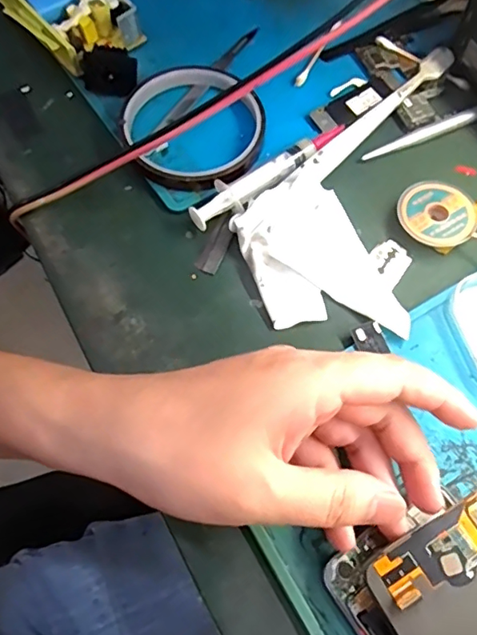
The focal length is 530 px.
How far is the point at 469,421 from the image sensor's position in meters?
0.21

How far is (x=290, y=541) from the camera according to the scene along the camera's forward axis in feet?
0.78

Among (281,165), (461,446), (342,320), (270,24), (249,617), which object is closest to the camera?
(249,617)

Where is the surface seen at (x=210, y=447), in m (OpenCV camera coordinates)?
(-0.009, 0.046, 0.188)

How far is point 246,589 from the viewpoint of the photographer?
8.99 inches

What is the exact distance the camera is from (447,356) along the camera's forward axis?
27.3 centimetres

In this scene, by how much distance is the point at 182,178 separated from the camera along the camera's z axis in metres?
0.31

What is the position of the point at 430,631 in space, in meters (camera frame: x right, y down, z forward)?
(0.076, 0.124, 0.202)

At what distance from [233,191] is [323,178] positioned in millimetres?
57

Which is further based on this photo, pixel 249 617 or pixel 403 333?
pixel 403 333

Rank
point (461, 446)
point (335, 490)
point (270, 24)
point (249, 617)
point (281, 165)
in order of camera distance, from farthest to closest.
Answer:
point (270, 24) > point (281, 165) > point (461, 446) > point (249, 617) > point (335, 490)

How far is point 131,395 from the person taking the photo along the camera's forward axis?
0.20 metres

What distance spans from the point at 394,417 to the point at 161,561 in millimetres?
272

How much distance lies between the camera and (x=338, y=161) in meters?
0.32

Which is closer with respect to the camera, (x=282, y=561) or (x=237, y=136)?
(x=282, y=561)

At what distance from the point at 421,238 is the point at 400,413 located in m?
0.12

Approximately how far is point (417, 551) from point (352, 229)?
0.577 ft

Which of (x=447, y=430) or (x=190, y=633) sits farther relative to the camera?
(x=190, y=633)

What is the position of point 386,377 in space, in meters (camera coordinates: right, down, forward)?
(0.057, 0.023, 0.201)

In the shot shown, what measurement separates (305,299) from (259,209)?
0.06 metres

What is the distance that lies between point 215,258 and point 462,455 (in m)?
0.17

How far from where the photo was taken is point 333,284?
0.29 metres

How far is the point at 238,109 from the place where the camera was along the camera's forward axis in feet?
1.08
